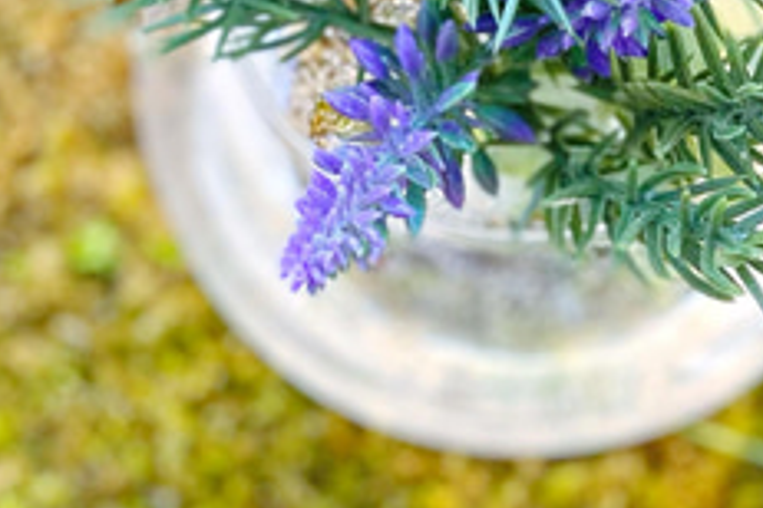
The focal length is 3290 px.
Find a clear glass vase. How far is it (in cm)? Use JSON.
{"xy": [447, 291], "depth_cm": 48.6}
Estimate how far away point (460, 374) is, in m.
0.505
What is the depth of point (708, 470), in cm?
55.8
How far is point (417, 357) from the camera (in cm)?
50.5
